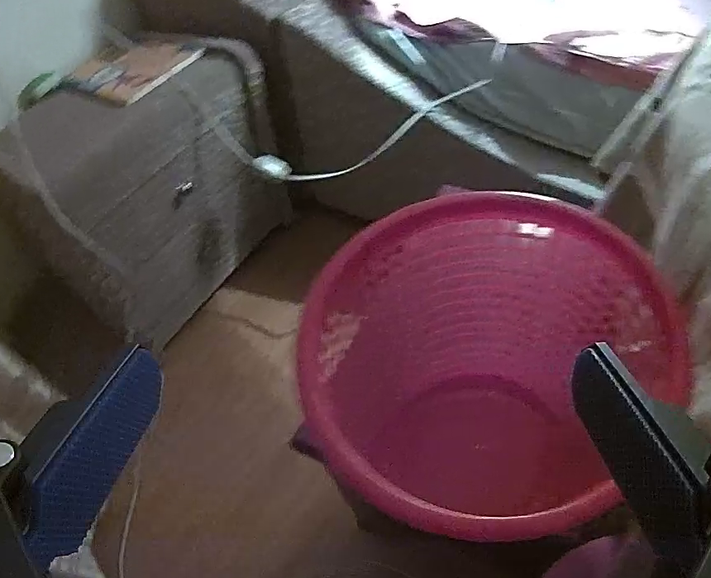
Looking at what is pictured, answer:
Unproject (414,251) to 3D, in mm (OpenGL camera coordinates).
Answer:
(37, 23, -322)

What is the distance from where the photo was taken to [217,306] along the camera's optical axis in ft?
3.25

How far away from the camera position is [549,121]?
0.72 meters

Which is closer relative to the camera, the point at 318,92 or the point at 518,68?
the point at 518,68

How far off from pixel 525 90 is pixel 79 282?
2.581ft

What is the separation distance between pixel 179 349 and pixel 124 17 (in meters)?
0.70

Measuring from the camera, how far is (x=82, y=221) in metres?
0.65

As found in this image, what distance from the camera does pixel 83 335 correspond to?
3.152 feet

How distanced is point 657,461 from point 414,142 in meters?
0.79

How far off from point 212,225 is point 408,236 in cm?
65.5

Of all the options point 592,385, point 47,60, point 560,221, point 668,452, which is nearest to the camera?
point 668,452

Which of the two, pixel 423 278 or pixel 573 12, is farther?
pixel 573 12

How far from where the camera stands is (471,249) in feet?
1.09

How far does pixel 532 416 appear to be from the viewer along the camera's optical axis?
1.324 ft

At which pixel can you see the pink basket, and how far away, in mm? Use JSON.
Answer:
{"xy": [496, 371], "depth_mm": 417}

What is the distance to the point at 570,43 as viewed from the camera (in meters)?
0.65

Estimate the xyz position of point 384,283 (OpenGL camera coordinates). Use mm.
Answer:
(18, 4, -319)

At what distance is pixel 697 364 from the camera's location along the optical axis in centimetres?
21.5
